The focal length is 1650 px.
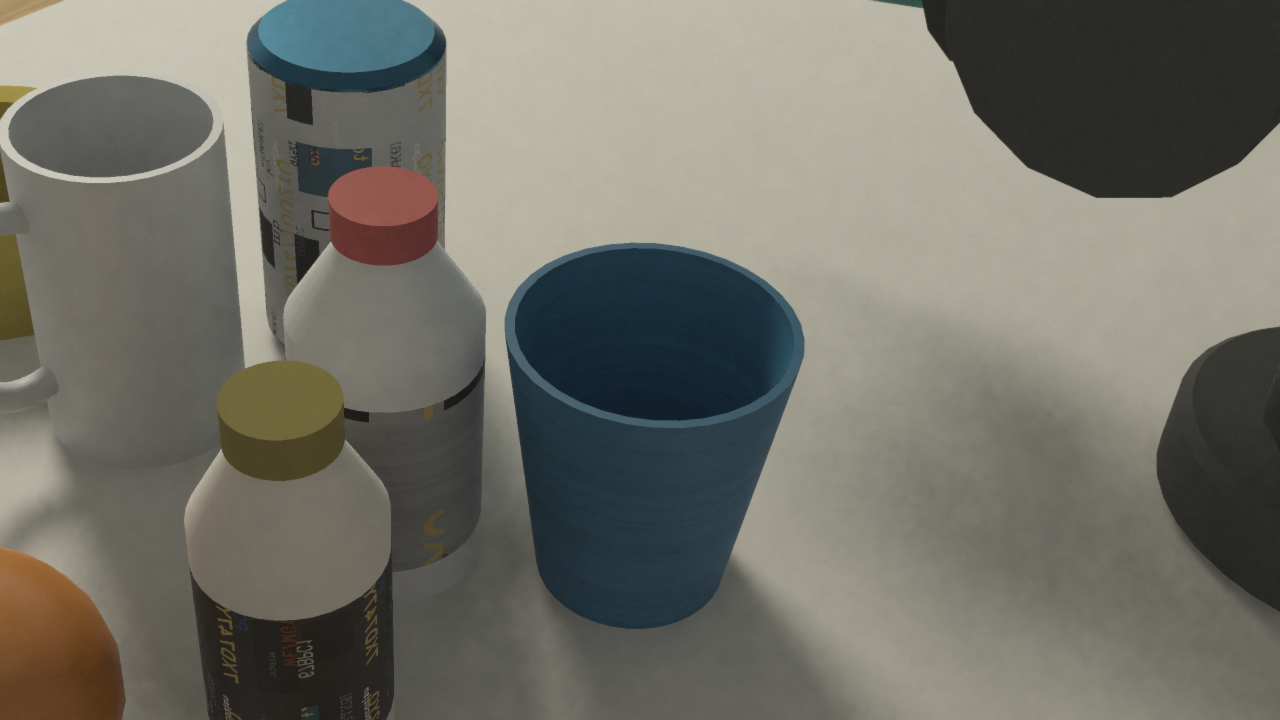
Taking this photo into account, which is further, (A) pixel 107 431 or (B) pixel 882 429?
(B) pixel 882 429

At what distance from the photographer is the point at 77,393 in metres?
0.54

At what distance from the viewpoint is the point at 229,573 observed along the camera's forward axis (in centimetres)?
40.2

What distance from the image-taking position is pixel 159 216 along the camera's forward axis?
1.628 ft

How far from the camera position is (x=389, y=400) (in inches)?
18.19

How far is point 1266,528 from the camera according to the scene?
529mm

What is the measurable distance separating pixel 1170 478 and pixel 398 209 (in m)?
0.29

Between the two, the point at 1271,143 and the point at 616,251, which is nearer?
the point at 616,251

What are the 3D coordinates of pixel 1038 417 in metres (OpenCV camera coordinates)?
(0.148, 0.021, 0.613)

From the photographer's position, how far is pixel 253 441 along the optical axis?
387mm

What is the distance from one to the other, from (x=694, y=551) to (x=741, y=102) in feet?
1.11

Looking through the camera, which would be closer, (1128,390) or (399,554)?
(399,554)

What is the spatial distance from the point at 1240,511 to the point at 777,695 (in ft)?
0.55

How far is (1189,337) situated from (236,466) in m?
0.41

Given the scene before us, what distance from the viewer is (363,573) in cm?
41.4

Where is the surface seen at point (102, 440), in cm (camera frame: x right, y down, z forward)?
(-17.8, 2.7, 54.5)

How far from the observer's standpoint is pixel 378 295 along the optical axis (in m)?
0.45

